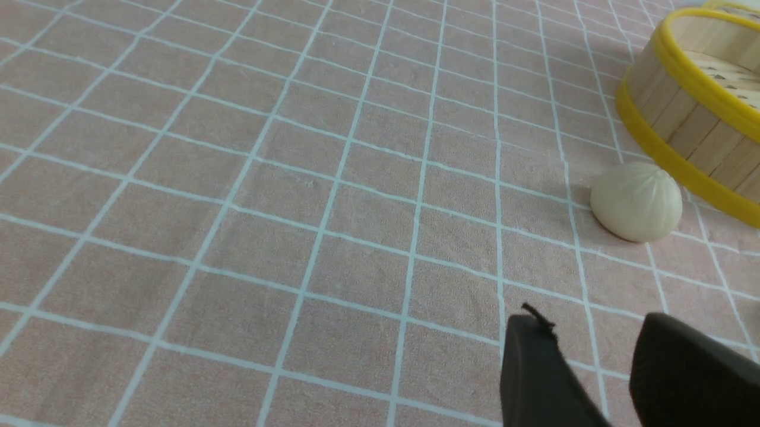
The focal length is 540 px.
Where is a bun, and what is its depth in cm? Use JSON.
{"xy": [637, 202], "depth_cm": 31.1}
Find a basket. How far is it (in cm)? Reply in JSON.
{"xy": [683, 119], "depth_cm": 38.0}
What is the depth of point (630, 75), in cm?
45.3
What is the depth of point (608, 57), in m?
0.557
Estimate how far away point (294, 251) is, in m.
0.258
